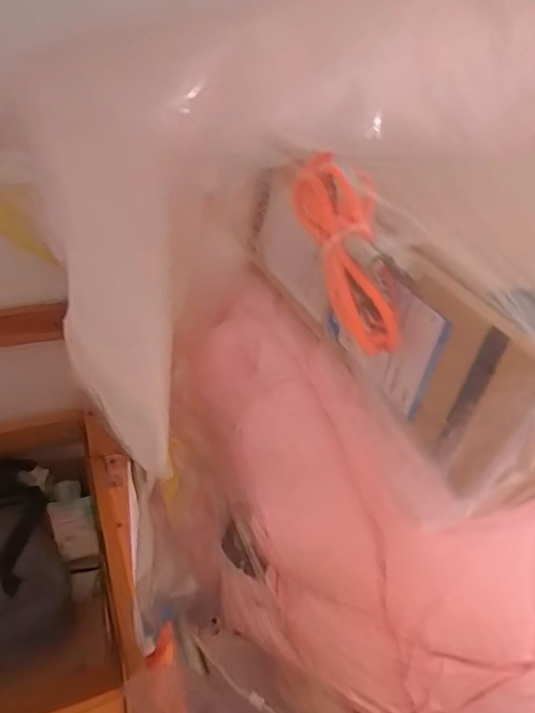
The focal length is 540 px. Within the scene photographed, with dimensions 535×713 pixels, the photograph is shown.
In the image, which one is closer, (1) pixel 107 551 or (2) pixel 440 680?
(2) pixel 440 680

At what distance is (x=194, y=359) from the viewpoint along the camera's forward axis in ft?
1.369

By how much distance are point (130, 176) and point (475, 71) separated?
0.415 m

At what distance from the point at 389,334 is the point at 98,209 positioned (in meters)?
0.611

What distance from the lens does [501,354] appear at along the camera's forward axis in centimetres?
21.6

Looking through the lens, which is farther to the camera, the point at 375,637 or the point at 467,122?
the point at 467,122

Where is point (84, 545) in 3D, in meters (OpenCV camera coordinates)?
(-0.320, 0.330, 0.941)

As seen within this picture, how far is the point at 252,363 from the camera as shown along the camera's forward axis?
397mm

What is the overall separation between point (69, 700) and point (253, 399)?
0.797 metres

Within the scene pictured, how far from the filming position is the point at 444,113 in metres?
0.504

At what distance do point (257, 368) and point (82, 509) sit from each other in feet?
2.308

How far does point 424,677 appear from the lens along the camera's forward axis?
1.042 feet

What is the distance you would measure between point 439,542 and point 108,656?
832 mm

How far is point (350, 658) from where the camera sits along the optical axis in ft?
1.140

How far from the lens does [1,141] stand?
0.662 m

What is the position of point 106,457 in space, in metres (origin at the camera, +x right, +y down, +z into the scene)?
(-0.288, 0.180, 0.962)

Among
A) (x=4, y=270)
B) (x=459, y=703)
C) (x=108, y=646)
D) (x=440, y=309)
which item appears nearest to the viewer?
(x=440, y=309)

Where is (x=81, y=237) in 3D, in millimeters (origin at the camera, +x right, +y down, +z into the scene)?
(-276, -176, 791)

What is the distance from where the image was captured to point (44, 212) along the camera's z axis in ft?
2.476

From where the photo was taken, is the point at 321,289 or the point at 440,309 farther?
the point at 321,289

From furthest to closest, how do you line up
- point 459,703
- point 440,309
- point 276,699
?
point 276,699
point 459,703
point 440,309

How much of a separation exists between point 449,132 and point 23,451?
841mm

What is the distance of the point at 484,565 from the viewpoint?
0.976 feet
